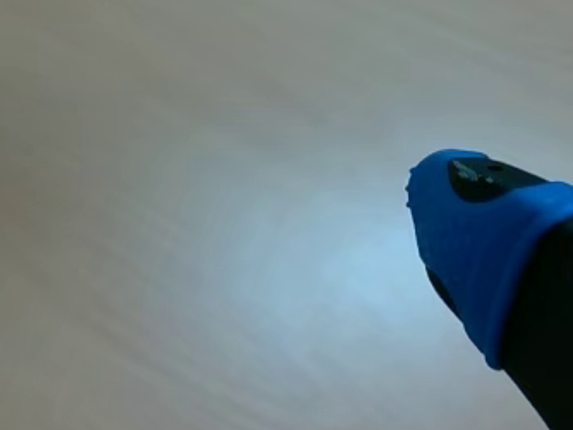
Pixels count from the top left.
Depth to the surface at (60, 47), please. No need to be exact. about 12 inches
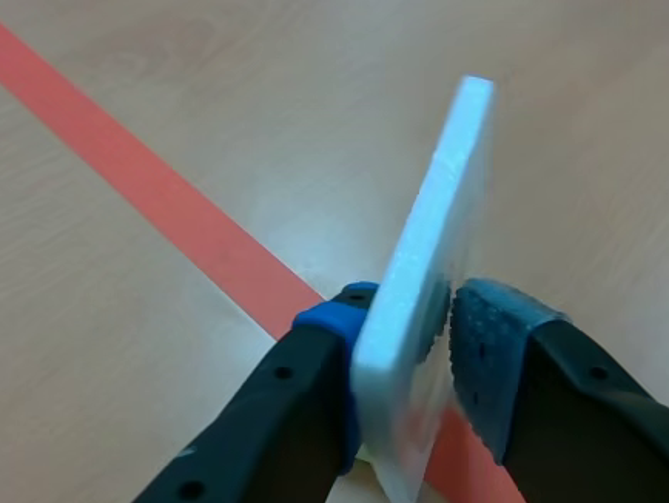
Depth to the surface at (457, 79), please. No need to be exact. about 9 inches
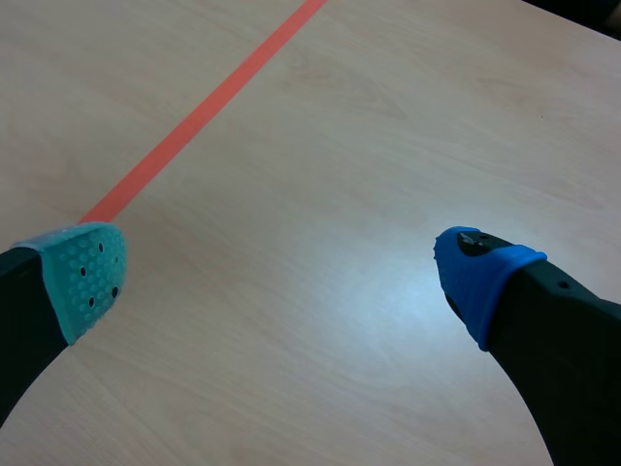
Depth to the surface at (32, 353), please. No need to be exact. about 3 inches
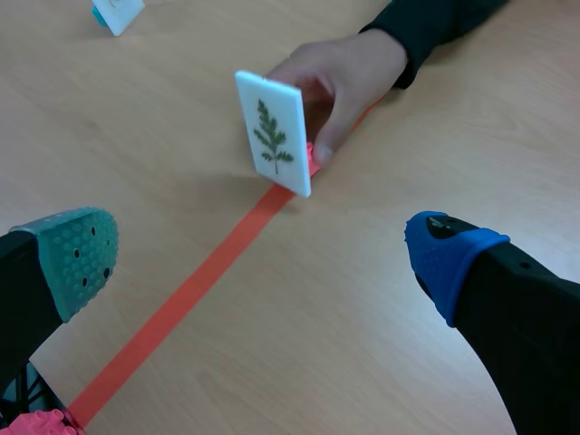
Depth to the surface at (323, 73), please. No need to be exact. about 11 inches
